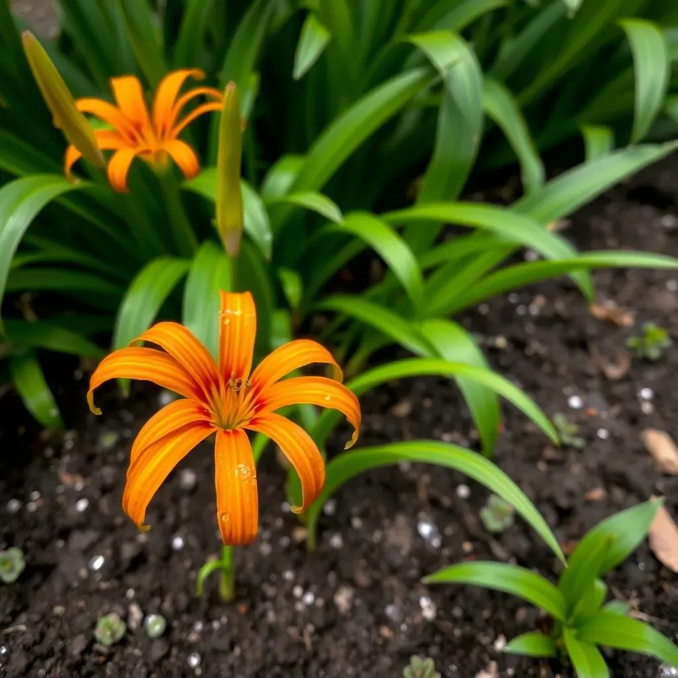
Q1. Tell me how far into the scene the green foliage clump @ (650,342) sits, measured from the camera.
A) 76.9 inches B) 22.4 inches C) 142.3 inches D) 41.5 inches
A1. B

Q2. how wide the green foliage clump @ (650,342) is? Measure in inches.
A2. 1.0 inches

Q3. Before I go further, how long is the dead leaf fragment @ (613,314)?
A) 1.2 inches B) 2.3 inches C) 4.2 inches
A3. A

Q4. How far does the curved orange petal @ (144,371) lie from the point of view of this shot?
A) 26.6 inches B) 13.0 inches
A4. B

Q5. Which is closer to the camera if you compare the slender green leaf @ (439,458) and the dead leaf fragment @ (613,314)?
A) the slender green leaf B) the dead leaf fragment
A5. A

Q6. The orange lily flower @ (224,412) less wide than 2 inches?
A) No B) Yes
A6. A

